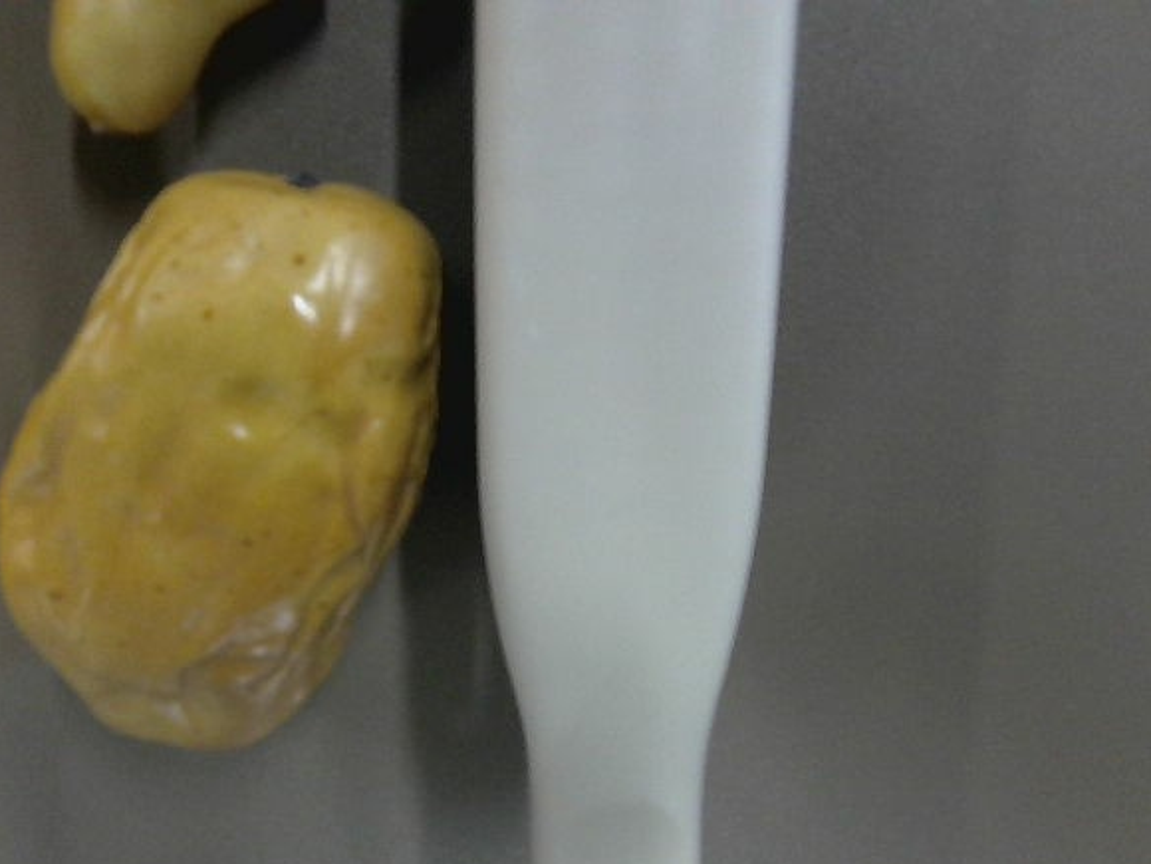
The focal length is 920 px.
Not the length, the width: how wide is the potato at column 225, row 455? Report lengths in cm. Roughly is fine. 5 cm
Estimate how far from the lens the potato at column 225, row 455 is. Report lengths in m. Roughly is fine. 0.12 m
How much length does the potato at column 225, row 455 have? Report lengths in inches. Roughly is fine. 3 in
